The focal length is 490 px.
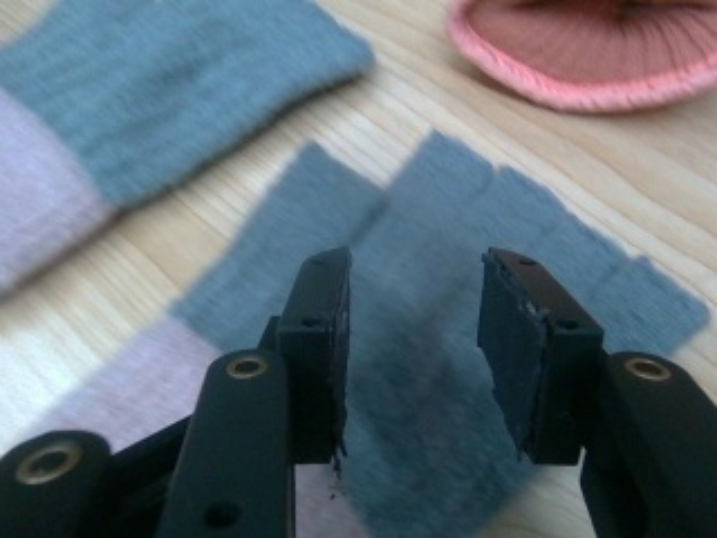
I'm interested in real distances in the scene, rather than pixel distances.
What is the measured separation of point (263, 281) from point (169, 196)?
0.046 m

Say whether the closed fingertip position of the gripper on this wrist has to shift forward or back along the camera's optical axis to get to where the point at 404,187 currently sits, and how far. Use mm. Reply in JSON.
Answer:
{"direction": "forward", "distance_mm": 41}

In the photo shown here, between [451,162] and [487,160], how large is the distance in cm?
1.2

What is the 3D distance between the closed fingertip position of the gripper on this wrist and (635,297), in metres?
0.067

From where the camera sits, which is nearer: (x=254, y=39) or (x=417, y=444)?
(x=417, y=444)

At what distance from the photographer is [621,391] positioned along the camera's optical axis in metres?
0.060

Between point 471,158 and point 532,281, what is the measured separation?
8.8 cm

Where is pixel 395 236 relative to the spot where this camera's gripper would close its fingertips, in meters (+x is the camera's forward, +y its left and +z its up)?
(0.021, 0.001, 0.015)

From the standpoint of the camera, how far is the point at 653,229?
0.149 metres

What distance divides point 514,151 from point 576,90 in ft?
0.097

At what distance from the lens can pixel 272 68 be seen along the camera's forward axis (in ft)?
0.543

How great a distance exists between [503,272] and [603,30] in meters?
0.115

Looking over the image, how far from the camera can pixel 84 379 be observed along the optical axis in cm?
13.2

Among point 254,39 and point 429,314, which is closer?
point 429,314

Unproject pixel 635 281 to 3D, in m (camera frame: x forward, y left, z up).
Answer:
(0.136, -0.079, -0.004)

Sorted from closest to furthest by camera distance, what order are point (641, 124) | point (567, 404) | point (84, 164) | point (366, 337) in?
point (567, 404) → point (366, 337) → point (84, 164) → point (641, 124)

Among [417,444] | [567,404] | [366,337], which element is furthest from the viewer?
[366,337]

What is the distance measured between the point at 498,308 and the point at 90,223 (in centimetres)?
11.9

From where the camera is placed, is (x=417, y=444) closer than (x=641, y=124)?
Yes

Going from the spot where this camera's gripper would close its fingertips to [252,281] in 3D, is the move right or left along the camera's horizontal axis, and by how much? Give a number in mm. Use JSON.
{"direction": "left", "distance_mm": 42}

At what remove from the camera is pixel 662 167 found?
0.524 feet

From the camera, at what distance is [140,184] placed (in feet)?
0.479

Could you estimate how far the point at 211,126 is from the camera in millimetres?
155

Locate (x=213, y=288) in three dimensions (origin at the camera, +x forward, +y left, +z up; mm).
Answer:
(143, 42, -6)

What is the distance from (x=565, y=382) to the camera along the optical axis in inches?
2.68

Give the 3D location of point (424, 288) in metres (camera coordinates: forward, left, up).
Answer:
(0.116, -0.016, -0.005)

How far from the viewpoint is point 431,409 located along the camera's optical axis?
10.1 cm
